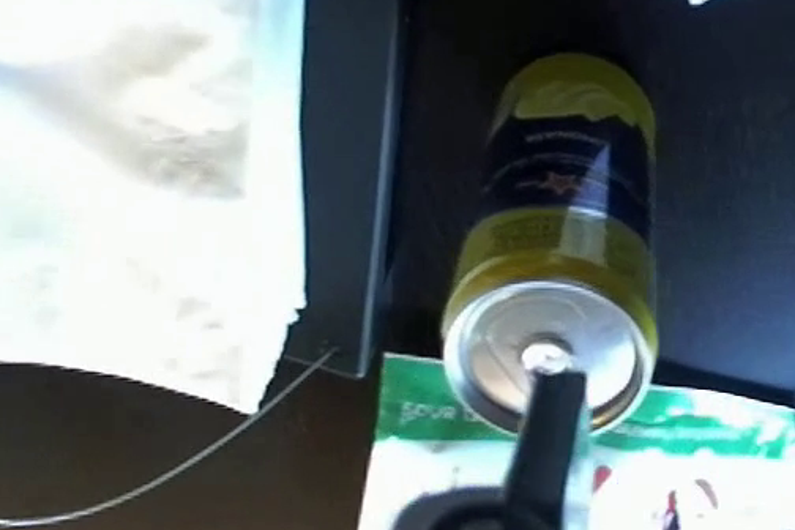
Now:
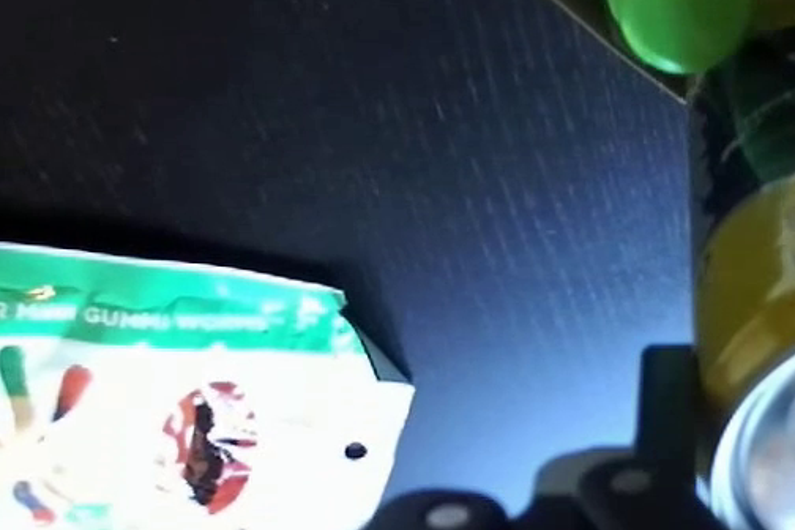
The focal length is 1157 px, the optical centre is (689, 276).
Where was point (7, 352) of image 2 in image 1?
hidden
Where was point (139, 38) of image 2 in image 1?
[683, 223]
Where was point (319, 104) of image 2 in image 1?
out of view
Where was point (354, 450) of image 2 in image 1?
out of view
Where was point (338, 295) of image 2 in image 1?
out of view
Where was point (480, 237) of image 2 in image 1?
out of view
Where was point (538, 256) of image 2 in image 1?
out of view
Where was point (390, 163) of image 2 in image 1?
out of view
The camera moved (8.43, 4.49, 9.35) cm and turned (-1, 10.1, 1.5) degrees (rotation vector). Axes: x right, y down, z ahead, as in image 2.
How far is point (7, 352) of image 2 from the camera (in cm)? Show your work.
Same point in image 1: hidden, so can't triangulate
Depth by eye ≈ 37.7 cm
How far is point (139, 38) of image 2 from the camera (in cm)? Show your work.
Same point in image 1: (683, 223)
Lens distortion: small
Without the rotation = (683, 223) rotated by (1, -10.1, -1.5) degrees = (475, 205)
Disparity in x = 475 - 139 = 336 px
Pixels from centre = 475 - 689 = -214 px
Depth = (focal length × move right - pixels from centre × move ahead) / disparity = (1157 × 8.43 - (-214) × 9.35) / 336 = (9753.51 - (-2000.9)) / 336 = 11754.41 / 336 = 35.0 cm
